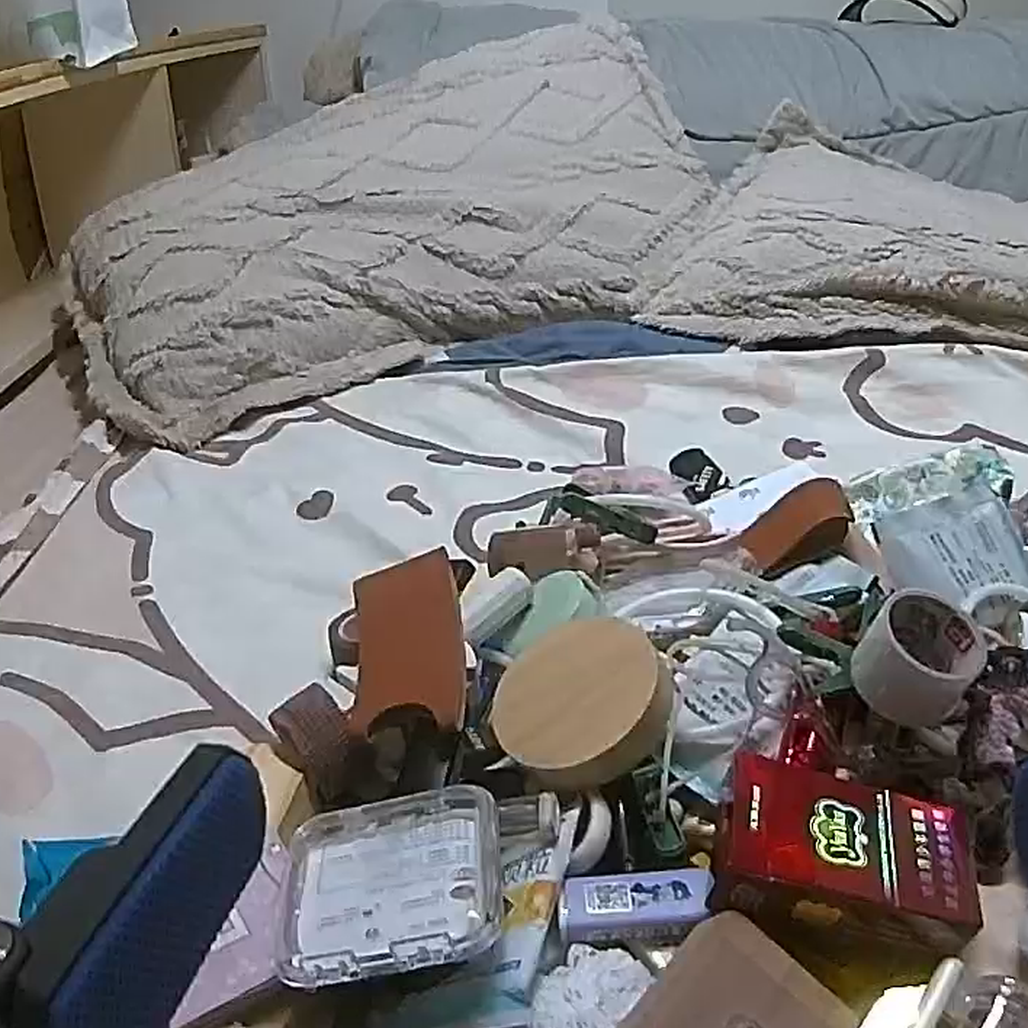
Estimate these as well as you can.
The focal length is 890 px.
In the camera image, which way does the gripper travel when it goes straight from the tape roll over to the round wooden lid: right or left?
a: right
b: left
b
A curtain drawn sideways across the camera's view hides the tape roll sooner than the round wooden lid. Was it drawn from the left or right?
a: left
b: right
b
